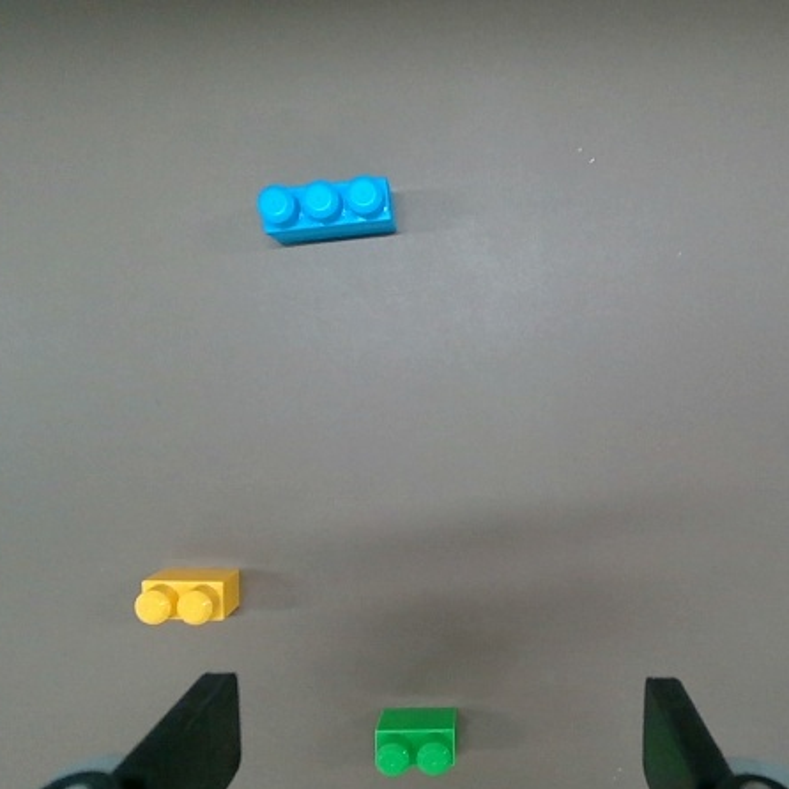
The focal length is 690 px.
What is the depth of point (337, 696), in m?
0.569
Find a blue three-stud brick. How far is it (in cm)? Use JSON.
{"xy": [326, 211], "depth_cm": 49.1}
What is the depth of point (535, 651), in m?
0.570
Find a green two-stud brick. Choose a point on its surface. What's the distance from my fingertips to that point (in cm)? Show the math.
Where the fingertips would meet: pixel (445, 691), depth ~ 16.4 cm
Green two-stud brick: pixel (414, 740), depth ~ 53.1 cm
Forward = object depth - fingertip depth = 53.1 - 16.4 = 36.7 cm
Right of the fingertips ~ -4.7 cm
Down from the fingertips ~ 17.7 cm
Total distance = sqrt(forward**2 + right**2 + down**2) = sqrt(36.7**2 + (-4.7)**2 + 17.7**2) = 41.0 cm
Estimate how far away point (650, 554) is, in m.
0.567
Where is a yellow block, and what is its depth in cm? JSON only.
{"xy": [191, 598], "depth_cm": 50.8}
